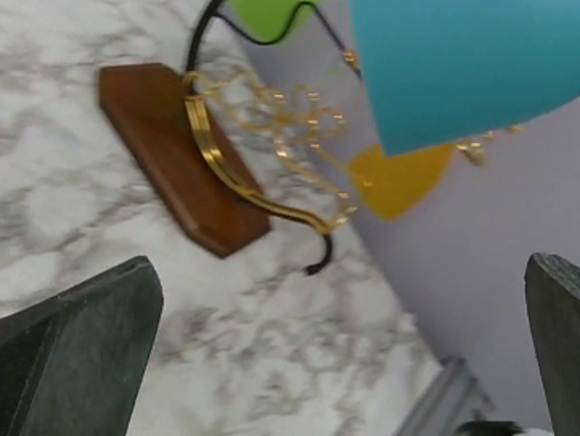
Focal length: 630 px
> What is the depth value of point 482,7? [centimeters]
About 16.8 centimeters
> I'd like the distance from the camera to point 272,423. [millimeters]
About 550 millimeters
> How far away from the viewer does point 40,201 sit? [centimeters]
About 50.1 centimeters
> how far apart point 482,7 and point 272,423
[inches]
About 17.8 inches
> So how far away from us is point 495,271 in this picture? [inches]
About 30.8 inches
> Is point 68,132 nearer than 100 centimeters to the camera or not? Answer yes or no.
Yes
